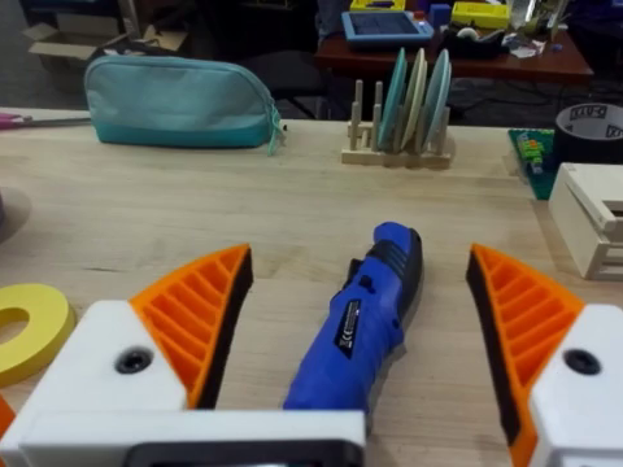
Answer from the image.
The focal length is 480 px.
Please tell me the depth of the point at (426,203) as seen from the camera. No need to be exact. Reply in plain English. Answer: The estimated depth of the point at (426,203) from the camera is 52 cm.
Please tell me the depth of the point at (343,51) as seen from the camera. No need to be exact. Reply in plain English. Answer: The estimated depth of the point at (343,51) from the camera is 127 cm.
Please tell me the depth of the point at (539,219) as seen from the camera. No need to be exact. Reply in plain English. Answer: The estimated depth of the point at (539,219) from the camera is 48 cm.
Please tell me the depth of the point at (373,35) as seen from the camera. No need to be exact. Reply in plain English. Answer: The estimated depth of the point at (373,35) from the camera is 126 cm.
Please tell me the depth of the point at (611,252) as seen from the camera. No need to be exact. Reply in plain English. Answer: The estimated depth of the point at (611,252) from the camera is 37 cm.
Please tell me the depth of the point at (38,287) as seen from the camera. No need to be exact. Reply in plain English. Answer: The estimated depth of the point at (38,287) from the camera is 40 cm.
